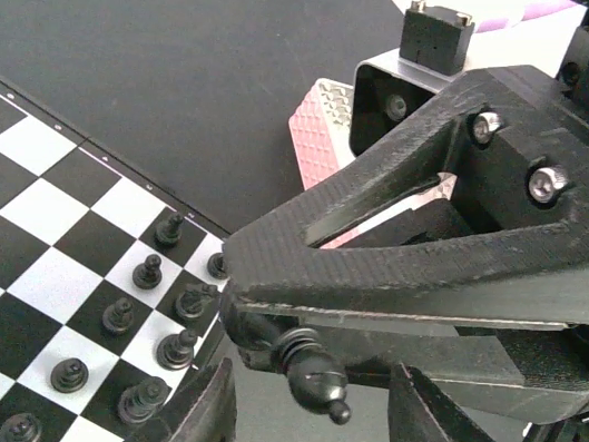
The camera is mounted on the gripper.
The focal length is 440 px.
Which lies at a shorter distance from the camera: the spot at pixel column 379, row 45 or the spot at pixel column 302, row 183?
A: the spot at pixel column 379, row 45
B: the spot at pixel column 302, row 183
B
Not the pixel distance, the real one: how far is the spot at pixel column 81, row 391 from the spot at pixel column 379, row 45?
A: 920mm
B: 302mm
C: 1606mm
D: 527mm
D
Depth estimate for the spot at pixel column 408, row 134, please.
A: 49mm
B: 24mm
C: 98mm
C
